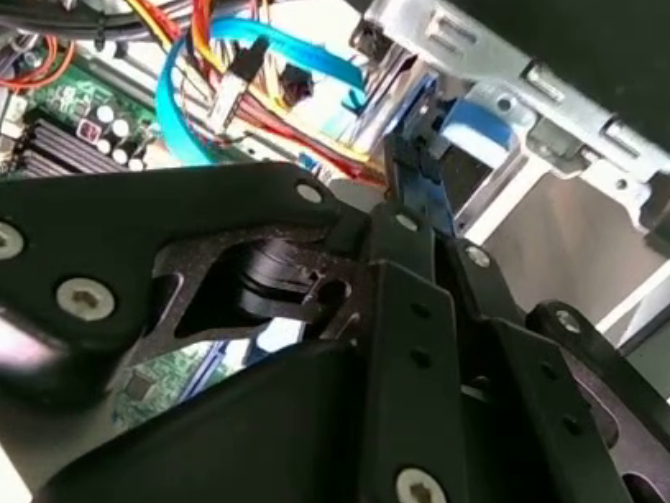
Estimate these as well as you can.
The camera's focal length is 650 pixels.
the surface at (560, 81) to the surface at (601, 152) dist: 2.1 cm.
Euclidean the surface at (371, 364)–the surface at (158, 216): 3.5 cm.
closest to lens, the surface at (158, 216) or the surface at (664, 291): The surface at (158, 216).
